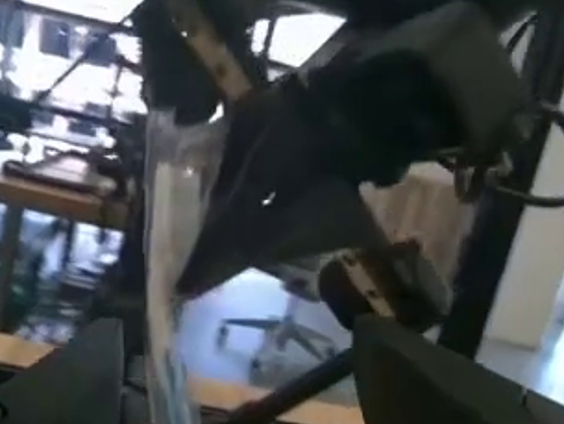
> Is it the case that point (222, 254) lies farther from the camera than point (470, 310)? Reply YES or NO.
NO
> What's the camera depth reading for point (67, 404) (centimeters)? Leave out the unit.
6.7
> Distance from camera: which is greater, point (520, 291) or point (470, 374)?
point (520, 291)
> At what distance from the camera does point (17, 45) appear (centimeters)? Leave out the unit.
412.2
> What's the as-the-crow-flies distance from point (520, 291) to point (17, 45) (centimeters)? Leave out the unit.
395.0
